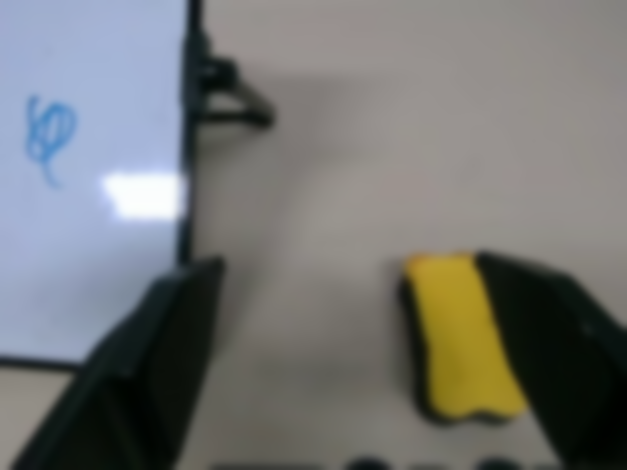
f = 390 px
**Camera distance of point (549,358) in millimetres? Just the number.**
72

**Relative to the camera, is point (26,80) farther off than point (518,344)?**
Yes

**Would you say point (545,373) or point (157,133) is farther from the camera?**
point (157,133)

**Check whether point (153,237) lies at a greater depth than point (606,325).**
Yes

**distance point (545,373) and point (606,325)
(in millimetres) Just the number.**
15

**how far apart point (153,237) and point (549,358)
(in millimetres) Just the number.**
142

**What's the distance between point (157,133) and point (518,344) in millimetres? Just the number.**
148

